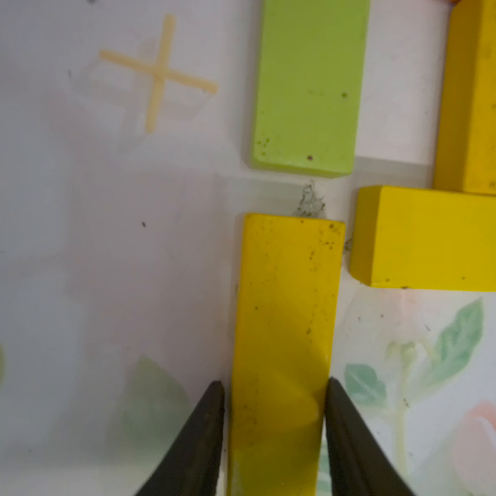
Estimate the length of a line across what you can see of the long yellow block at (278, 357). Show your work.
Physical size ≈ 3.0 cm
Endpoints: (234, 354), (330, 362)
Apparent size = sqrt((330 - 234)^2 + (362 - 354)^2) = 96 px
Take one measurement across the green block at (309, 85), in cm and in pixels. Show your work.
Physical size ≈ 3.0 cm
Endpoints: (256, 81), (361, 89)
Apparent size = sqrt((361 - 256)^2 + (89 - 81)^2) = 105 px
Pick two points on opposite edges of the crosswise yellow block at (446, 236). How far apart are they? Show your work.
Physical size ≈ 3.0 cm
Endpoints: (442, 290), (451, 192)
Apparent size = sqrt((451 - 442)^2 + (290 - 192)^2) = 98 px
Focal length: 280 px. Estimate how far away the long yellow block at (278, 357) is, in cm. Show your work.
Distance = focal length * physical size / apparent size = 280 * 3.0 / 96 = 8.8 cm
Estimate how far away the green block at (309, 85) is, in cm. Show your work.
Distance = focal length * physical size / apparent size = 280 * 3.0 / 105 = 8.0 cm
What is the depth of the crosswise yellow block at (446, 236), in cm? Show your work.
Distance = focal length * physical size / apparent size = 280 * 3.0 / 98 = 8.6 cm
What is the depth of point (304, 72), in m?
0.077
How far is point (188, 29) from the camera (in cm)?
8.4
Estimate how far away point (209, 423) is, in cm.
7.5
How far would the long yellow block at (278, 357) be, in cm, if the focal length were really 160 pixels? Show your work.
Distance = focal length * physical size / apparent size = 160 * 3.0 / 96 = 5.0 cm
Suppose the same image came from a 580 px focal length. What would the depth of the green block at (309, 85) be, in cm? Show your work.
Distance = focal length * physical size / apparent size = 580 * 3.0 / 105 = 16.6 cm
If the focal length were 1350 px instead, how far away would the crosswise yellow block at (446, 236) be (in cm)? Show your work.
Distance = focal length * physical size / apparent size = 1350 * 3.0 / 98 = 41.3 cm
